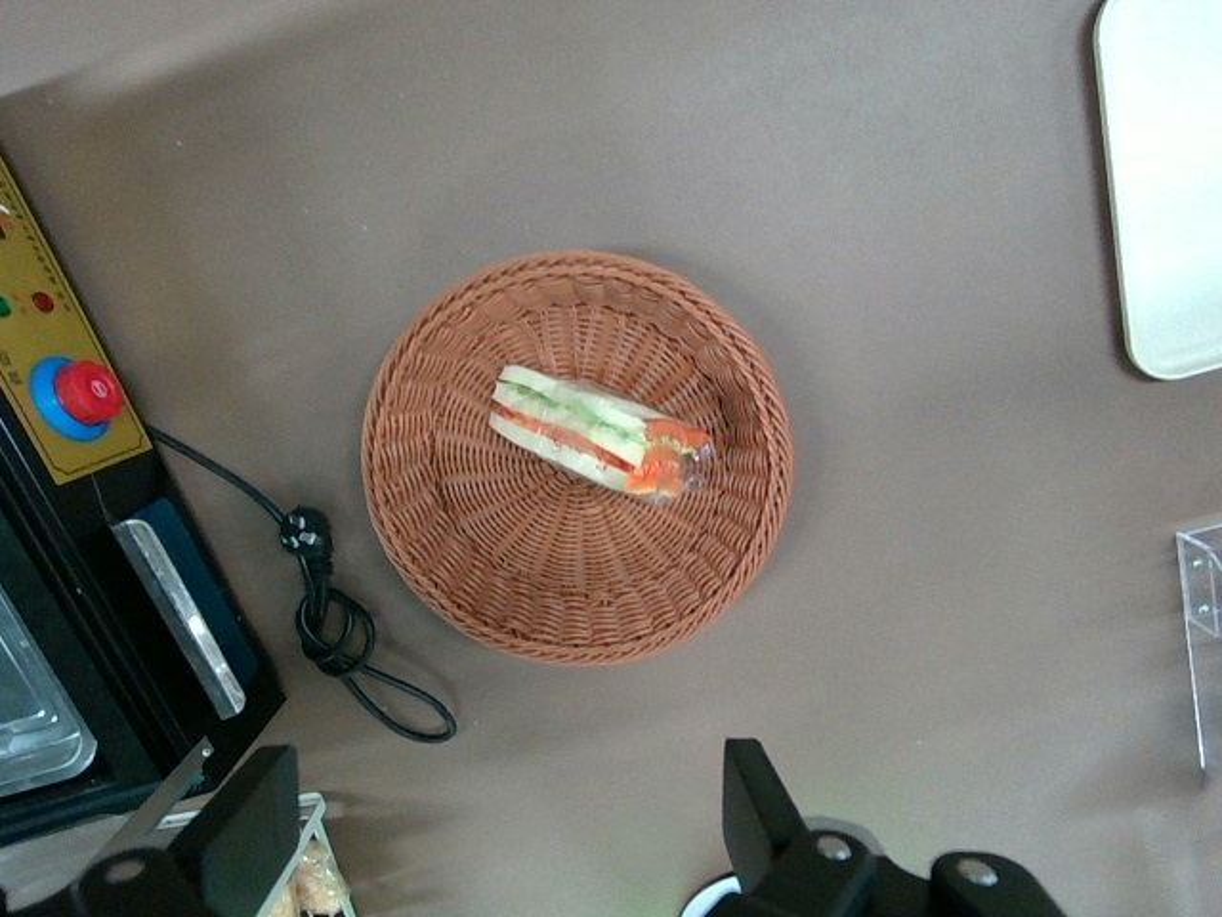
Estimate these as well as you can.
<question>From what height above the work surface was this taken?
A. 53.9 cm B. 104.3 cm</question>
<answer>A. 53.9 cm</answer>
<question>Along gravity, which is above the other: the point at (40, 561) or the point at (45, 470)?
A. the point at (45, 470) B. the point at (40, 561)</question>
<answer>B. the point at (40, 561)</answer>
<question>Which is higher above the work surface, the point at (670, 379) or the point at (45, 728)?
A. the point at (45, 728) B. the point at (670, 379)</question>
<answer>A. the point at (45, 728)</answer>
